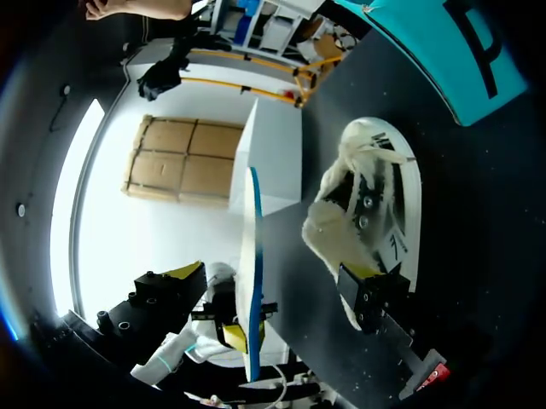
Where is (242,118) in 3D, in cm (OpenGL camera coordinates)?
(-31.6, 87.9, -175.5)

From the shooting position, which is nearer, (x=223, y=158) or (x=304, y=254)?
(x=304, y=254)

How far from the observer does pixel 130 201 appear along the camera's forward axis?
4.261ft

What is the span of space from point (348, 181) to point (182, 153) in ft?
5.115

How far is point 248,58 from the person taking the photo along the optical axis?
4.647 ft

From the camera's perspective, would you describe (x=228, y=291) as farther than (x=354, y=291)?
Yes

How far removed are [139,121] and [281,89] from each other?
1714 mm

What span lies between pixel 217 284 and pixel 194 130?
1.578 m

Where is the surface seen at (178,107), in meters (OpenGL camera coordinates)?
(-1.028, 1.031, -1.591)

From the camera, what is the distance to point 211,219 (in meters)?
1.508

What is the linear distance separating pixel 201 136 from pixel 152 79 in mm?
736

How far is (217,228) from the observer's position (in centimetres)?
150.9

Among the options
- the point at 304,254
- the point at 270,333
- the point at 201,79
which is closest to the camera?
the point at 304,254

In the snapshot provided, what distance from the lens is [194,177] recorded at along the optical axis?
1406mm

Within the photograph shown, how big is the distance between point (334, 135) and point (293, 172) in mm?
150

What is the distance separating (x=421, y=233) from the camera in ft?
0.468

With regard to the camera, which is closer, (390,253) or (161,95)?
(390,253)

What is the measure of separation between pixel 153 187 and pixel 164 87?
837 mm

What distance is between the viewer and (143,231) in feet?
4.257

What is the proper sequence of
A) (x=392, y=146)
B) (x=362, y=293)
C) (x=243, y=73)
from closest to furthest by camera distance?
(x=362, y=293) < (x=392, y=146) < (x=243, y=73)

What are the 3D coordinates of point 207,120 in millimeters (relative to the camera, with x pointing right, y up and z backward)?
(-628, 788, -1547)

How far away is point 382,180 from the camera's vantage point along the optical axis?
147mm

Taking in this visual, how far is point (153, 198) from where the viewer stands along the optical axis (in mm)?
1335
